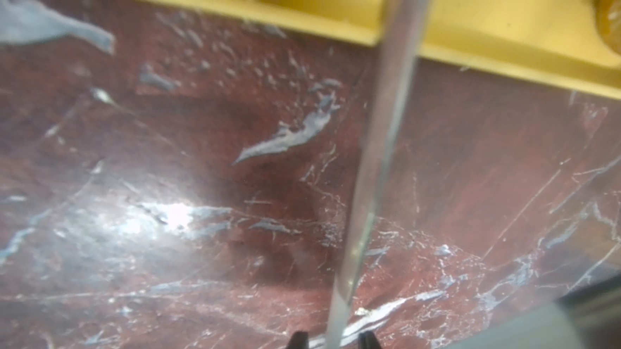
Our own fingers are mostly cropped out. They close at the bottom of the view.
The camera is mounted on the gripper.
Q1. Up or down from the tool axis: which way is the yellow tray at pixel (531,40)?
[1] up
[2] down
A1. 1

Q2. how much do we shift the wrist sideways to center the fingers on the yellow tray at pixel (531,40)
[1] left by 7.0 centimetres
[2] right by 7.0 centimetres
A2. 2

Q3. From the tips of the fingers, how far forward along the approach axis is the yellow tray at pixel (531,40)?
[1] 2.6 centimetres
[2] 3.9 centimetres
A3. 2

